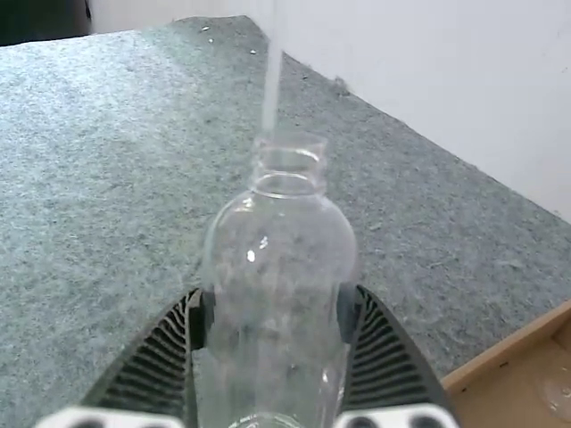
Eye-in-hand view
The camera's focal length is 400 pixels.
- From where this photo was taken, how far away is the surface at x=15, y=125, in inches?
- 16.8 inches
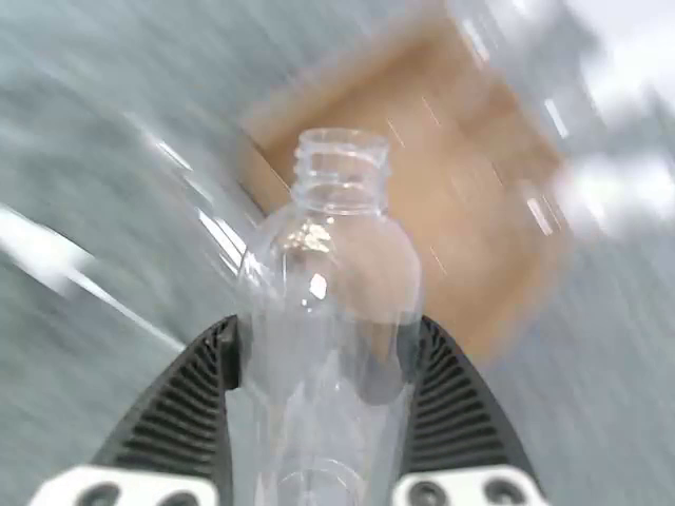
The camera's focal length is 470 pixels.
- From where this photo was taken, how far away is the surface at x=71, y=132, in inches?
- 9.8 inches
